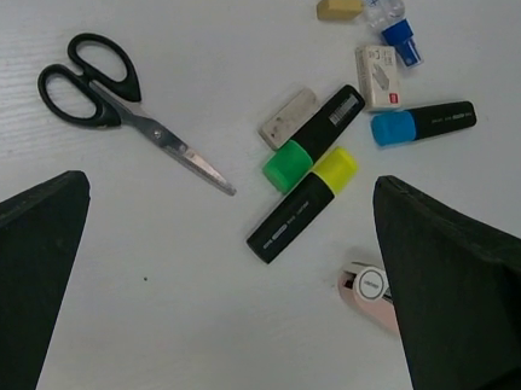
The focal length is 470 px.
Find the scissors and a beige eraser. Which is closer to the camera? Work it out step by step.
Scissors: at (117, 100), depth: about 32.9 cm
Beige eraser: at (335, 7), depth: about 37.9 cm
Comparison: 32.9 < 37.9
Answer: scissors
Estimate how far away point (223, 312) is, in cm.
33.2
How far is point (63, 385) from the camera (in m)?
0.294
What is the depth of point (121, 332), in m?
0.309
